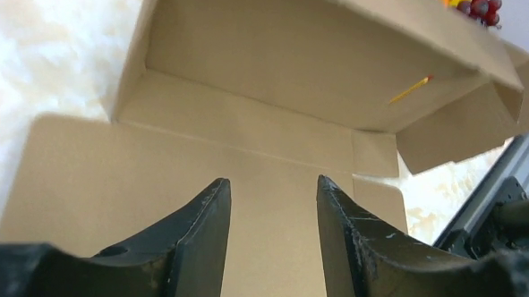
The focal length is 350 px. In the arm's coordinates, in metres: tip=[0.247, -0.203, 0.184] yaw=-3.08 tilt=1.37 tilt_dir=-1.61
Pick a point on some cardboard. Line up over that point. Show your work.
Cardboard: at (277, 44)
Where the gripper would land: (179, 246)
Gap right in the picture ≈ 0.034 m
Gap up in the picture ≈ 0.143 m
Picture right, in the arm's axes = (cos(yaw), sin(yaw)) = (cos(-3.08), sin(-3.08)) = (-0.998, -0.062)
Picture up, in the arm's axes = (-sin(yaw), cos(yaw)) = (0.062, -0.998)
Move = gap right × picture right + gap up × picture up = 0.034 × (-0.998, -0.062) + 0.143 × (0.062, -0.998) = (-0.025, -0.145) m
New position = tip + move = (0.247, -0.203) + (-0.025, -0.145) = (0.222, -0.348) m
Length of the move = √((-0.025)² + (-0.145)²) = 0.147 m
Lined up before moving (within 0.02 m)? 0.147 ≥ 0.02, so no
